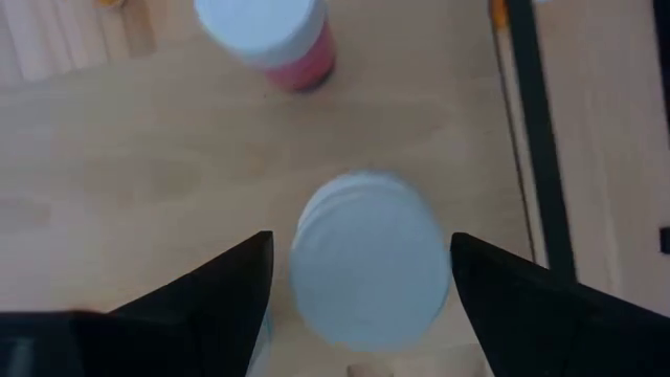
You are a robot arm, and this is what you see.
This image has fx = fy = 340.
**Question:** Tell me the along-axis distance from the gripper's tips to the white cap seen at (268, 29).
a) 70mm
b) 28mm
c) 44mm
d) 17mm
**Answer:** d) 17mm

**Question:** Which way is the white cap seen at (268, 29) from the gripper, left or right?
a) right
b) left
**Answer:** b) left

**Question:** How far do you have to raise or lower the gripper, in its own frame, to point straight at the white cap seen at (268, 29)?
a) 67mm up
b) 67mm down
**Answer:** a) 67mm up

